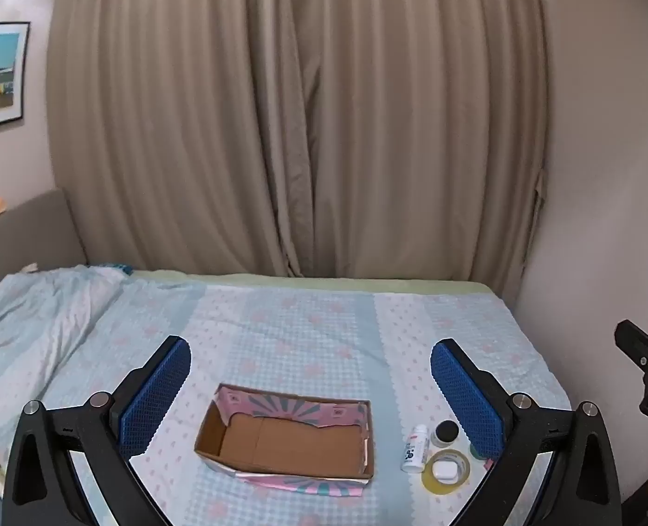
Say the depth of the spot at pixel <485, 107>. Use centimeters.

69.1 centimeters

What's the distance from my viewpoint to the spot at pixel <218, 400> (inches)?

20.6 inches

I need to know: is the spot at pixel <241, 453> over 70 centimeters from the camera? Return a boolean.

false

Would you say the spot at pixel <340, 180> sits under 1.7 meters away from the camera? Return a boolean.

true

